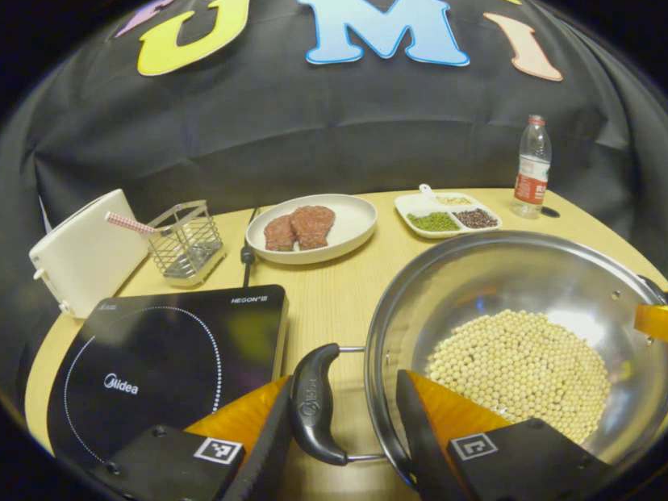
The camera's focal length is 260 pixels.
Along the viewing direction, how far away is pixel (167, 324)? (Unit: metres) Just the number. 0.208
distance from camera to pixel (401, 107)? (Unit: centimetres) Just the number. 46.2
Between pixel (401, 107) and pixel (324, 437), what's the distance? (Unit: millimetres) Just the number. 603
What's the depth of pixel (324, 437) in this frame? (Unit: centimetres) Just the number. 9.2
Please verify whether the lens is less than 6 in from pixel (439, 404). yes
